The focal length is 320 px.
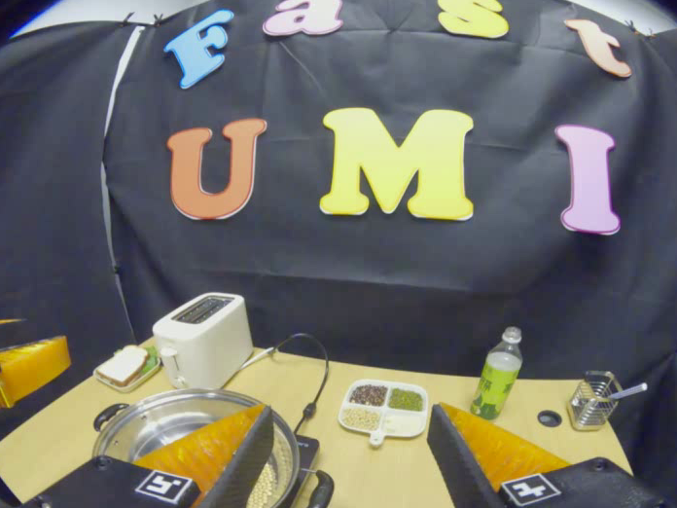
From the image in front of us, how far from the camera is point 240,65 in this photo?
0.725 metres

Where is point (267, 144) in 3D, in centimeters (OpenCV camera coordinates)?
(-18.4, -32.5, 75.3)

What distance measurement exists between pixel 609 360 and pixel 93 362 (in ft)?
5.105

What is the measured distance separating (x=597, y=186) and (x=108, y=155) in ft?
4.988

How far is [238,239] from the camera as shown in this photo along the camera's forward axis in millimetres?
815

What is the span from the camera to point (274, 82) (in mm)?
707

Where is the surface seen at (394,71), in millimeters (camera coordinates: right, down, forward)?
(133, -534, 663)

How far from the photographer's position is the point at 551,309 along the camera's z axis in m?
0.645

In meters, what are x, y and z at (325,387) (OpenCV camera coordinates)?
(-0.030, 0.315, 0.597)

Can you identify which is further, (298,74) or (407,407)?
(298,74)

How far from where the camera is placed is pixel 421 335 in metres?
0.746

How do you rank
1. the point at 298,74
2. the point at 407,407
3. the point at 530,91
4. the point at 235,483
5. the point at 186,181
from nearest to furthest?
the point at 235,483 < the point at 407,407 < the point at 530,91 < the point at 298,74 < the point at 186,181

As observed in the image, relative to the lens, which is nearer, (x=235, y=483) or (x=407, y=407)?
(x=235, y=483)

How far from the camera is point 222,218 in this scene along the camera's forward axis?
810 millimetres

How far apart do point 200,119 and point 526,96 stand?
0.875 metres

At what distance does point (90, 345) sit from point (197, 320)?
20.68 inches

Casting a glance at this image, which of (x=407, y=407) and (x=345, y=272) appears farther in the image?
(x=345, y=272)

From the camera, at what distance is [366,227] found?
73.8 cm

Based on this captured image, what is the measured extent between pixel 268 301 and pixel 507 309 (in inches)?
24.61

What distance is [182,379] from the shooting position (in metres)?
0.513

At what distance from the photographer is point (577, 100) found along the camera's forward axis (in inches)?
20.99

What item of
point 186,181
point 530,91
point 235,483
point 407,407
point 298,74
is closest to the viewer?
point 235,483

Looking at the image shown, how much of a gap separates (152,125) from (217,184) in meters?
0.392
